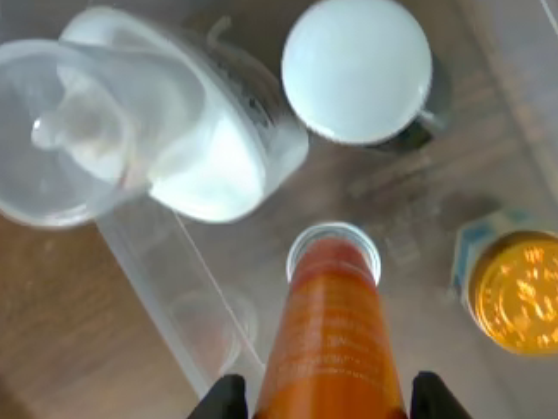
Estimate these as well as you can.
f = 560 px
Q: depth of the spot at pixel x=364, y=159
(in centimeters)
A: 22.7
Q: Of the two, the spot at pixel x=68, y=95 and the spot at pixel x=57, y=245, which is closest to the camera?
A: spot at pixel x=68, y=95
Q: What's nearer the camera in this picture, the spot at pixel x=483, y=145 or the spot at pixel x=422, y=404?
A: spot at pixel x=422, y=404
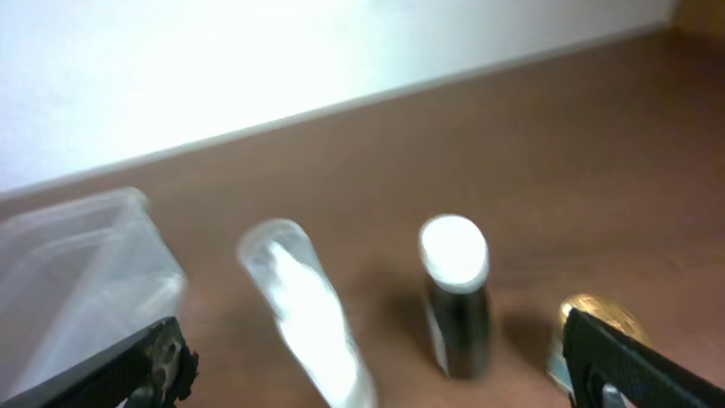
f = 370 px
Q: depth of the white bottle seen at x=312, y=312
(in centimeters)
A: 16.7
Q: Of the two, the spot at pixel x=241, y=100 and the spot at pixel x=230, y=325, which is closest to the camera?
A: spot at pixel x=230, y=325
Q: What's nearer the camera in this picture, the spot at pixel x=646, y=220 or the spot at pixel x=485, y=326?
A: spot at pixel x=485, y=326
